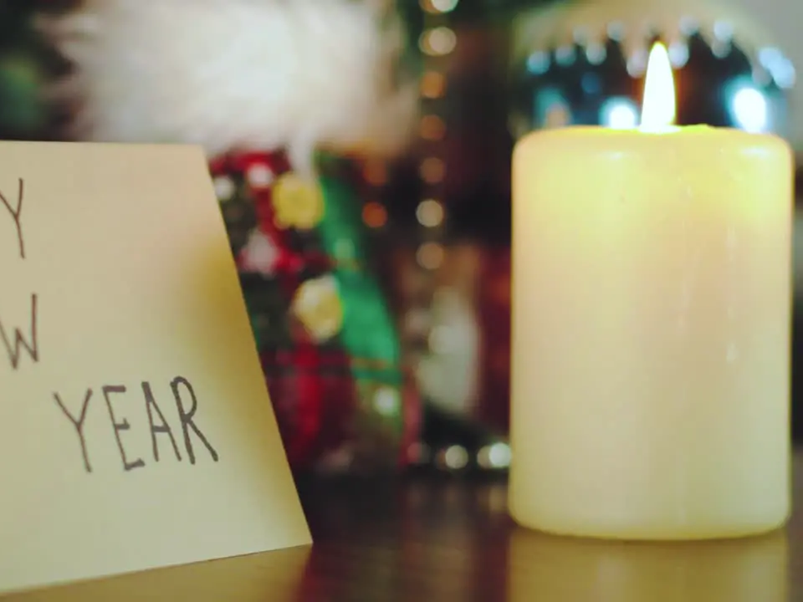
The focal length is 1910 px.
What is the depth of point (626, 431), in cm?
42.8
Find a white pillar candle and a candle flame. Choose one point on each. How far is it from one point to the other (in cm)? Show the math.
White pillar candle: pixel (651, 328), depth: about 42.6 cm
Candle flame: pixel (658, 91), depth: about 44.6 cm
Offset across the image: about 5.5 cm
Depth offset = 44.6 - 42.6 = 2.0 cm
Straight-line distance = sqrt(offset across the image^2 + depth offset^2) = sqrt(5.5^2 + 2.0^2) = 5.9 cm
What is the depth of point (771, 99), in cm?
53.8
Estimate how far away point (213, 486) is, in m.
0.411
